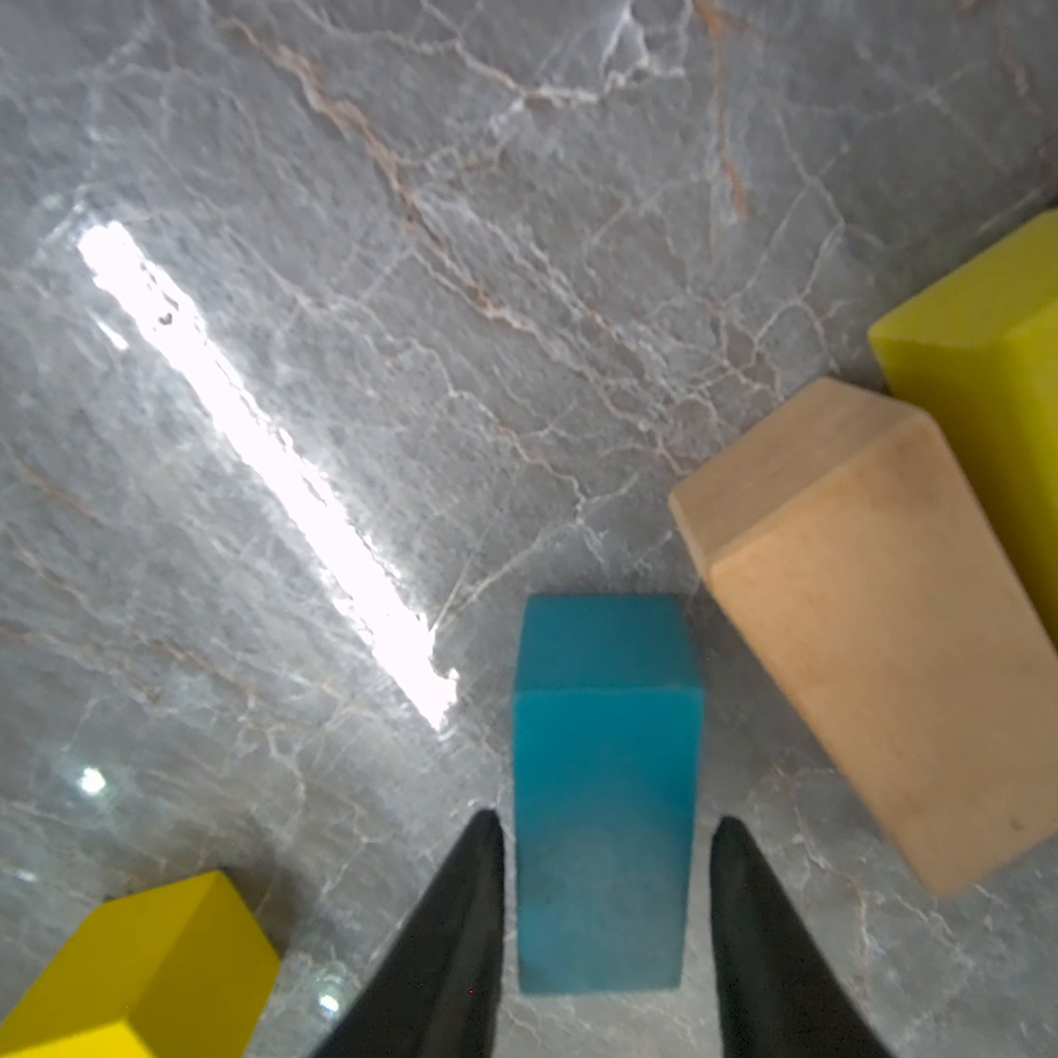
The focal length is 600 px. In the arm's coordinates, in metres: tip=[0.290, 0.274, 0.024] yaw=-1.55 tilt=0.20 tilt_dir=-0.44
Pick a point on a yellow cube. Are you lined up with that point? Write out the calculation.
Yellow cube: pixel (155, 986)
Where the gripper would land: (600, 853)
Offset right in the image: about -0.069 m
Offset up in the image: about -0.016 m
Image right, in the arm's axes = (cos(yaw), sin(yaw)) = (cos(-1.55), sin(-1.55)) = (0.021, -1.000)
Image up, in the arm's axes = (-sin(yaw), cos(yaw)) = (1.000, 0.021)
Move = offset right * image right + offset up * image up = -0.069 * (0.021, -1.000) + (-0.016) * (1.000, 0.021) = (-0.017, 0.069) m
New position = tip + move = (0.290, 0.274) + (-0.017, 0.069) = (0.273, 0.343) m
Distance to move = sqrt((-0.017)^2 + 0.069^2) = 0.071 m
Lined up (within 0.02 m)? 0.071 >= 0.02, so no
